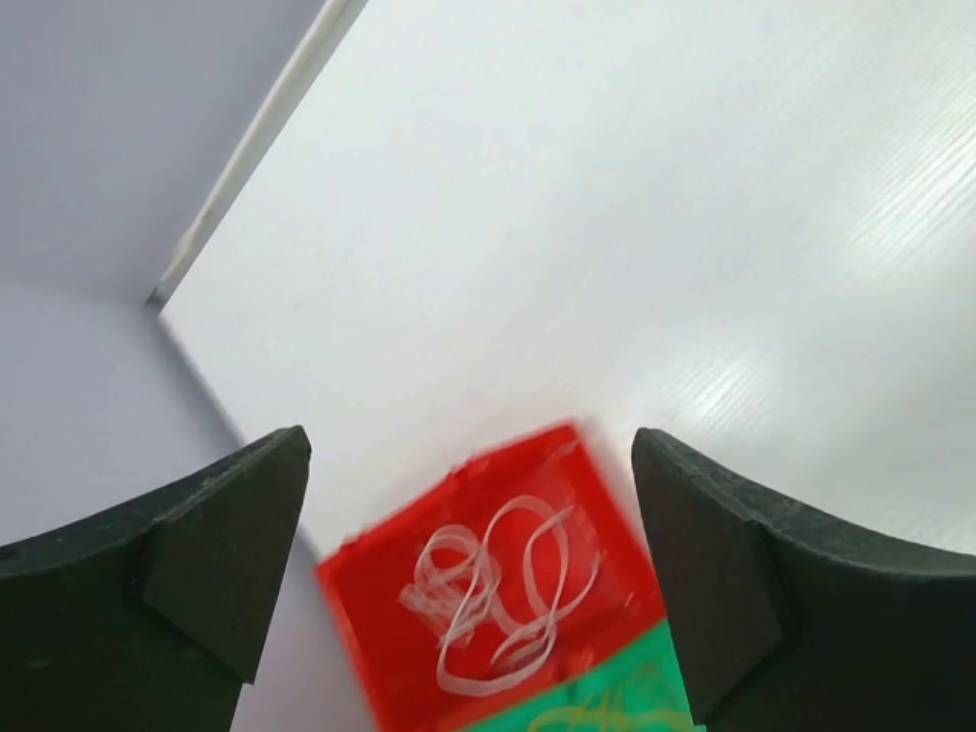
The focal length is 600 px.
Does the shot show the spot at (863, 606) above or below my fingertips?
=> below
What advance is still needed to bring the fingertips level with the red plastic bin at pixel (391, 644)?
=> 20 millimetres
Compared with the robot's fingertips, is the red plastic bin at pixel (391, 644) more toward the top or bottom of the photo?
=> bottom
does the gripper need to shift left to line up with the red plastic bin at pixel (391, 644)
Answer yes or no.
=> yes
